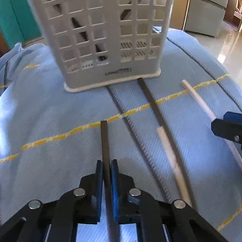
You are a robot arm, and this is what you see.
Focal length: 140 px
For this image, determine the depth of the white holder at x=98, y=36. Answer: 12.5 cm.
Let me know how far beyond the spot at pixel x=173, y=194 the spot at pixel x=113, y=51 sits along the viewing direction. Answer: Looks like 3.2 cm.
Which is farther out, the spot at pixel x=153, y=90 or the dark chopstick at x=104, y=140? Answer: I'd go with the spot at pixel x=153, y=90.
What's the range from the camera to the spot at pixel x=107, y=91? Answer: 17.6 cm or so.
